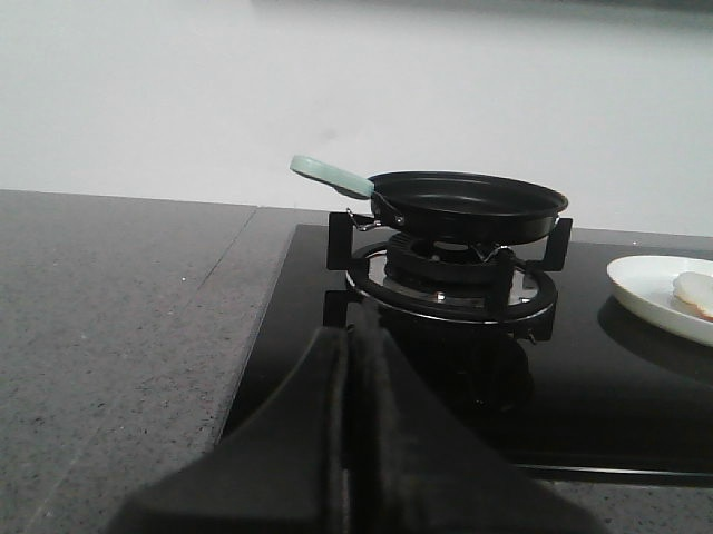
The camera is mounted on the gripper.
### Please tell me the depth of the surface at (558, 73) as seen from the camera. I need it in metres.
Maybe 0.689 m.

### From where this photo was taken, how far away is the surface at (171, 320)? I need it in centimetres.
I'd estimate 38.1 cm.

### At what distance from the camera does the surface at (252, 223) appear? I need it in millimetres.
I'd say 648 mm.

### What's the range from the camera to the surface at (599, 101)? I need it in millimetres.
About 700 mm.

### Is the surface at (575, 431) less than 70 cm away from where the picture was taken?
yes

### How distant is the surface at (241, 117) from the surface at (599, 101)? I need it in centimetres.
Close to 45.7 cm.

